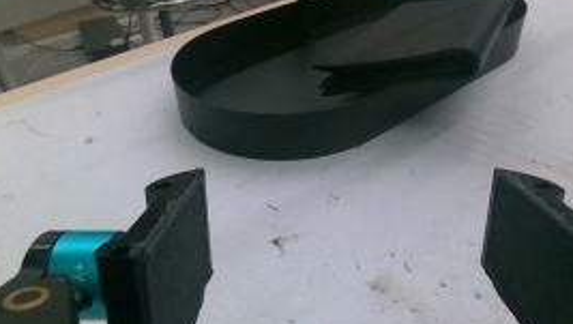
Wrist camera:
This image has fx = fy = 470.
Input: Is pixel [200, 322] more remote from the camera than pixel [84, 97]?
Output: No
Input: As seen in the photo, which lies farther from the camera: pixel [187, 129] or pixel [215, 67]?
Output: Pixel [215, 67]
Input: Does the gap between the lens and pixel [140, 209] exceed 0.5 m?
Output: No
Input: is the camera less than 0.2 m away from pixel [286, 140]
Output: No
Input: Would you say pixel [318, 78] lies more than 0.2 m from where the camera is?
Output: Yes
